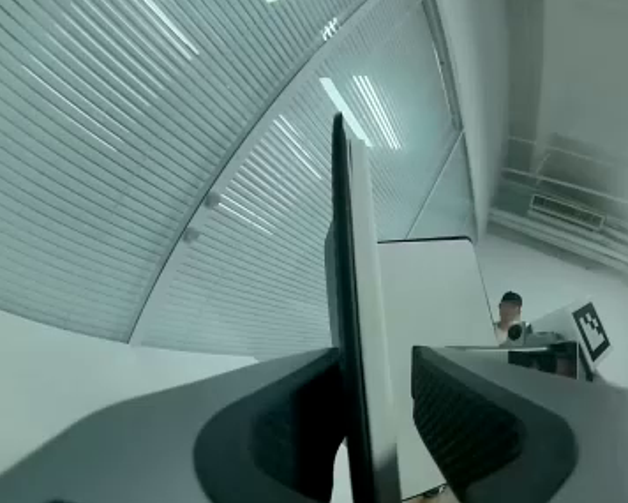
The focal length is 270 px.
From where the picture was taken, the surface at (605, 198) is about 7.3 ft away.
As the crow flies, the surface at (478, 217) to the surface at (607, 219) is 7.2 ft.
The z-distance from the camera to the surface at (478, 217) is 10.0 ft.
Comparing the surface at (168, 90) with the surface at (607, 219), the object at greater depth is the surface at (607, 219).
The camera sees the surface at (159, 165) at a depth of 2.0 ft.
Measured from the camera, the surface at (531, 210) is 9.9 ft away.
